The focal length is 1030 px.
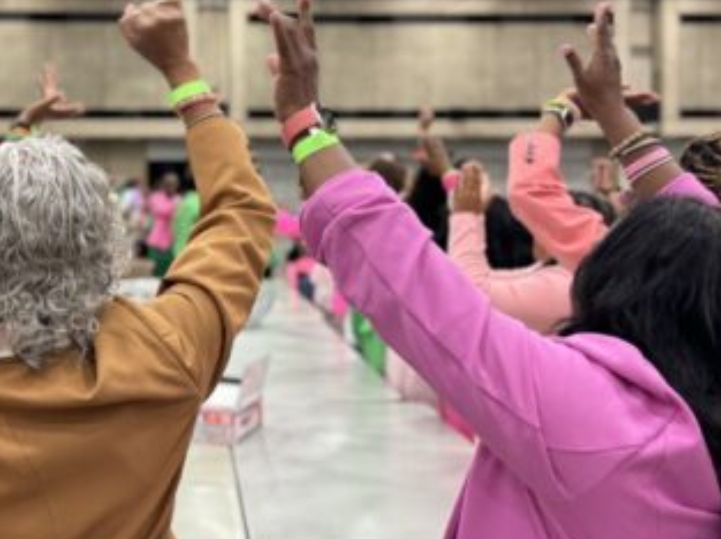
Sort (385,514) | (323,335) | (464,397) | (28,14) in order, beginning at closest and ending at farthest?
(464,397)
(385,514)
(323,335)
(28,14)

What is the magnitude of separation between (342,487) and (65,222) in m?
3.76

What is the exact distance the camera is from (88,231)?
4.28ft

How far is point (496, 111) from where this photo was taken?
22.8 meters

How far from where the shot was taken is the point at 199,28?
2136cm

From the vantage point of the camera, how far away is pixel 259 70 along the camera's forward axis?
21.8m

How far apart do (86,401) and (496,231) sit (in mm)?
3765

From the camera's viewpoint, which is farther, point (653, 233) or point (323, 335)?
point (323, 335)

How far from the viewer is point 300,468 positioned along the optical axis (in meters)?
5.12

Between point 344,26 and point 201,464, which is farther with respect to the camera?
point 344,26

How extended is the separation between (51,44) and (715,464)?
21663 mm

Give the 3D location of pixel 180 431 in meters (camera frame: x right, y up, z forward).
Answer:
(-0.24, -0.22, 1.38)

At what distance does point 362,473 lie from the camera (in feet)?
16.7

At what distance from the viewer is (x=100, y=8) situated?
69.7 feet

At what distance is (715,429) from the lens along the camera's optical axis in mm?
1275

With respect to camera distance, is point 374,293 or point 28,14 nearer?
point 374,293

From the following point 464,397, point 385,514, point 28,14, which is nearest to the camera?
point 464,397

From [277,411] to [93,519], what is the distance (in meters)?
5.06

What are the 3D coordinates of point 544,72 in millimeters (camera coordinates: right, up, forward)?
(3967, 4307, 22820)

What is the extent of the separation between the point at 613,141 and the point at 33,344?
3.97 feet

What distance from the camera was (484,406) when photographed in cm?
122

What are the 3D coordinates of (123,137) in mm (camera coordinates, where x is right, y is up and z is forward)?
(-5117, 2846, 21663)

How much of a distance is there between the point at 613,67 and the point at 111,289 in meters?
1.01
